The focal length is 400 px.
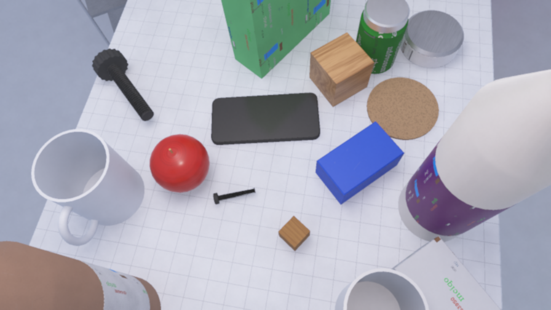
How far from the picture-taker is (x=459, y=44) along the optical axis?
1.878 ft

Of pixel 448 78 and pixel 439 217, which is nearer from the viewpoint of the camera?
pixel 439 217

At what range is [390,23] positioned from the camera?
19.82 inches

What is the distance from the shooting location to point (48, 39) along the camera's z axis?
1757mm

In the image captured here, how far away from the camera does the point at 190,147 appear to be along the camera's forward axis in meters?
0.497

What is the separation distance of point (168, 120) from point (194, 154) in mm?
119

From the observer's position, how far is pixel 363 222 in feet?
1.690

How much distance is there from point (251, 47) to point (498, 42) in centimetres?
145.9

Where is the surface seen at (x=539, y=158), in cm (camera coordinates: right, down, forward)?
(18.1, 0.3, 27.5)

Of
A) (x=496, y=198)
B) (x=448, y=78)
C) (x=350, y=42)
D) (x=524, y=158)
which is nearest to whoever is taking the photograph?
(x=524, y=158)

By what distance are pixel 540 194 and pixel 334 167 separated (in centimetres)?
121.8

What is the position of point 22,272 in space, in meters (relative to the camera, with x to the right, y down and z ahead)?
(-0.167, 0.077, 0.265)

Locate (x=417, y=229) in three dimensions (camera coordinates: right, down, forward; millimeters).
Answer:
(172, 90, 485)

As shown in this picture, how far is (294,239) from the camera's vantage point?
484 millimetres

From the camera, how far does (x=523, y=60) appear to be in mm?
1587

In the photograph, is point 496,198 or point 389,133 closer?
point 496,198

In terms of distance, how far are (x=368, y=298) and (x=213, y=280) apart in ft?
0.618

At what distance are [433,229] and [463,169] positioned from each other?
0.484 feet

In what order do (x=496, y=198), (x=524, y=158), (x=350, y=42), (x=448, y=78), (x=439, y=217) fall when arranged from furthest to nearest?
1. (x=448, y=78)
2. (x=350, y=42)
3. (x=439, y=217)
4. (x=496, y=198)
5. (x=524, y=158)

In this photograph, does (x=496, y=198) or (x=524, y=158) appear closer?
(x=524, y=158)

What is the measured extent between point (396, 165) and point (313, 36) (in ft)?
0.798

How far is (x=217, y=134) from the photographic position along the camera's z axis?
566 millimetres

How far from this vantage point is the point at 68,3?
72.13 inches
